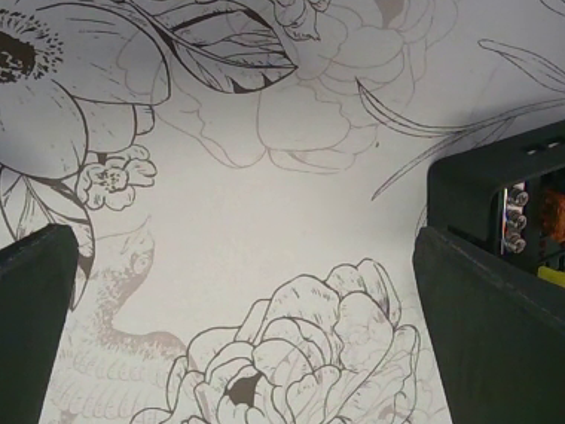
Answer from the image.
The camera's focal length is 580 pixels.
Q1. Tell me the gap between the fingertips and the fuse box at 541,198. A rough figure will do.
A1. 14 cm

